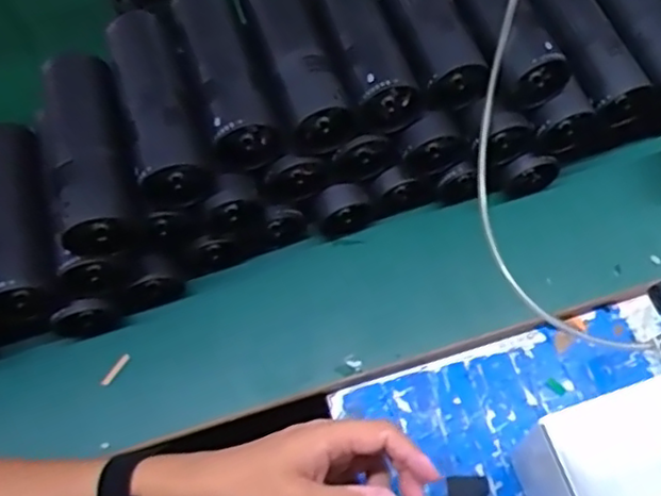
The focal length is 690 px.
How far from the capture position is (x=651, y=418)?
0.423 meters

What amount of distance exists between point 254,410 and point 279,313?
0.283 feet

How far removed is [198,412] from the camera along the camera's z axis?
59.3cm

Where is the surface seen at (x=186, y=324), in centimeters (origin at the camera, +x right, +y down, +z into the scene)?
(-12.6, 6.8, 62.7)

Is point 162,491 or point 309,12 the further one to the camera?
point 309,12

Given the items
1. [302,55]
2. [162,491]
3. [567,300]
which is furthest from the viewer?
[567,300]

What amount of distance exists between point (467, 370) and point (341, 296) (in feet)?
0.428

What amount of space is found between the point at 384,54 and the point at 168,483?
0.344 metres

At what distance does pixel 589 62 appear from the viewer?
58.8 cm

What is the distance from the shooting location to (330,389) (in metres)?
0.592

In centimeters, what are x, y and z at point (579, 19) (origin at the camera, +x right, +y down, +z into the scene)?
(22.4, -20.6, 60.8)

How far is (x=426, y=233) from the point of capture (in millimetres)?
641

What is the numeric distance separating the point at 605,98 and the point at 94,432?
517 mm

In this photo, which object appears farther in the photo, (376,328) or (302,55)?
(376,328)

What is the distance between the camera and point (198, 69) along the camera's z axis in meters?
0.560

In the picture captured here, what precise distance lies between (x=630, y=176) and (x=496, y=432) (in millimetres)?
285

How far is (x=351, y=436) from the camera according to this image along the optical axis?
446mm

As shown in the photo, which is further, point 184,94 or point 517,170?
point 517,170

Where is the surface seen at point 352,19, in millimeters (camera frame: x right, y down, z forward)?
(19, -190, 578)

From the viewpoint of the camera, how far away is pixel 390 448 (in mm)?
451

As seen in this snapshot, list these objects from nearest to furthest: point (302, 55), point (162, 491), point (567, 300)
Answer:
point (162, 491)
point (302, 55)
point (567, 300)

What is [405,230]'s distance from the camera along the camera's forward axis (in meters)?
0.647

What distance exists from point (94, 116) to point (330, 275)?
23.5 centimetres
